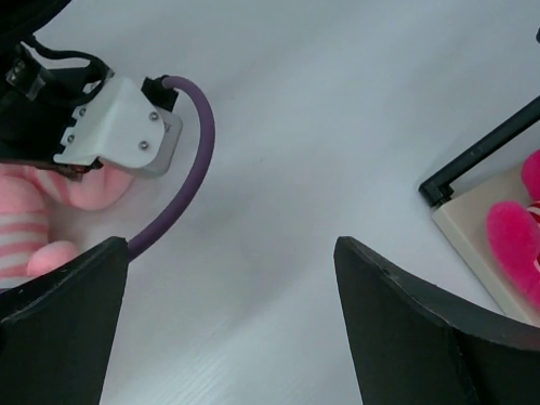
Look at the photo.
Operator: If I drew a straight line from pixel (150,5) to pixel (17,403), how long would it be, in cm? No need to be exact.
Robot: About 55cm, straight-line.
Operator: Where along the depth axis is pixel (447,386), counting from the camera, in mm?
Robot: 75mm.
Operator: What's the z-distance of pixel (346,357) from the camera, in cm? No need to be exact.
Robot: Close to 37cm.
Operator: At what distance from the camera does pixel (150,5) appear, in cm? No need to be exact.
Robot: 53cm.
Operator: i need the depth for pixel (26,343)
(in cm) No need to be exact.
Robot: 7cm, roughly.
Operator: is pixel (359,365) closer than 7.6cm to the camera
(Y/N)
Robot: N
